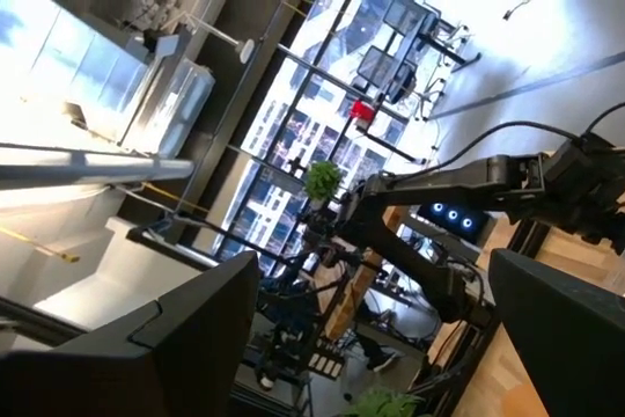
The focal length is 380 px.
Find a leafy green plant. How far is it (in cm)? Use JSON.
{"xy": [323, 174], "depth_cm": 189.9}
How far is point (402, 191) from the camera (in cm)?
57.1
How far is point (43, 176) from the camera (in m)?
1.69
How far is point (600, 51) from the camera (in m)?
2.37
